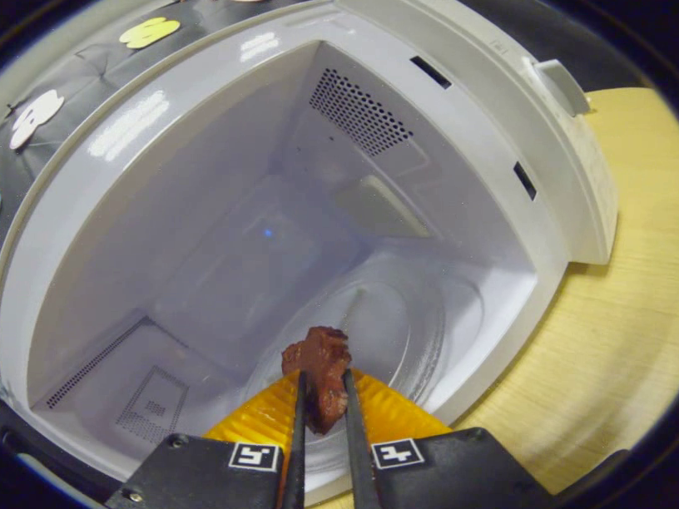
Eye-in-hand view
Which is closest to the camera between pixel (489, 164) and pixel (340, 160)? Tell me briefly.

Of pixel (340, 160) and pixel (489, 164), the one nearer the lens is pixel (489, 164).

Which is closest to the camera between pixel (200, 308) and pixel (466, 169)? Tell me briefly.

Of pixel (466, 169) and pixel (200, 308), the one nearer the lens is pixel (466, 169).

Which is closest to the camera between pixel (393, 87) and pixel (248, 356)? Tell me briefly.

Of pixel (248, 356) and pixel (393, 87), the one nearer the lens is pixel (393, 87).

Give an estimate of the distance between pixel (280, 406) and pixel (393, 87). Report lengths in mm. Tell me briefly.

The distance from pixel (280, 406) to pixel (393, 87) is 158mm.

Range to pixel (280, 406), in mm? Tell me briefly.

In this image, the depth of pixel (280, 406) is roughly 94mm.

